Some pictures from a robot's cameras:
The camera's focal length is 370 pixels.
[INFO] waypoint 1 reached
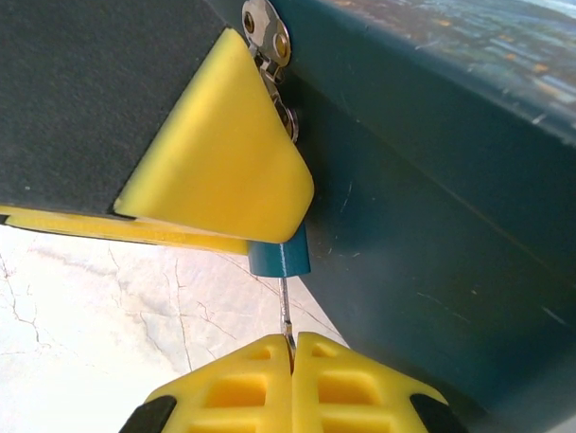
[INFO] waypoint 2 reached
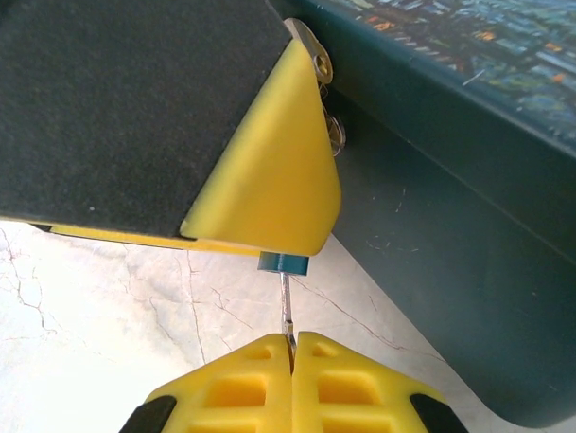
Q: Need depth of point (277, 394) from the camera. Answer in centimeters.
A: Roughly 6.4 cm.
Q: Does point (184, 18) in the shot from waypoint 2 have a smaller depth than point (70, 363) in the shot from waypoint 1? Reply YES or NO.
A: YES.
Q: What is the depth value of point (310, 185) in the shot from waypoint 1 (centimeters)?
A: Roughly 8.1 cm.
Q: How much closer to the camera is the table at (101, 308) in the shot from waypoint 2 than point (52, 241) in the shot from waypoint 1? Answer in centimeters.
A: 4.3 cm.
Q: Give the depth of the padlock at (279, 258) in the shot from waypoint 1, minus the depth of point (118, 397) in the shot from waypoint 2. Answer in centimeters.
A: -6.6 cm.
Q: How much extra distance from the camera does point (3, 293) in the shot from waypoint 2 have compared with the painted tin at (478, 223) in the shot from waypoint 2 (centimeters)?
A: Roughly 11.7 cm.
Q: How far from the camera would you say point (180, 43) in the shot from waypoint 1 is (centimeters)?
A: Roughly 5.2 cm.
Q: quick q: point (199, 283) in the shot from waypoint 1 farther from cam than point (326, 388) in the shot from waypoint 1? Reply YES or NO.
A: YES.
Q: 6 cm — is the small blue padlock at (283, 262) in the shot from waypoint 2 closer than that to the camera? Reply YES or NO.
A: NO.
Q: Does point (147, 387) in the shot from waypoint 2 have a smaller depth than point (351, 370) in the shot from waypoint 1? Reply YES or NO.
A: NO.
